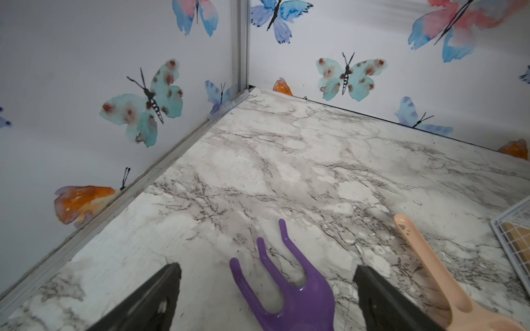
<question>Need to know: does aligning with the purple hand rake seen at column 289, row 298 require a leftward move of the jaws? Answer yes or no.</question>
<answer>no</answer>
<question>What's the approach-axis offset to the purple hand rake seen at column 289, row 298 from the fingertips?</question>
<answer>roughly 37 mm</answer>
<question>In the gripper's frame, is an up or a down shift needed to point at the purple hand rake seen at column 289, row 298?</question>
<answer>down</answer>
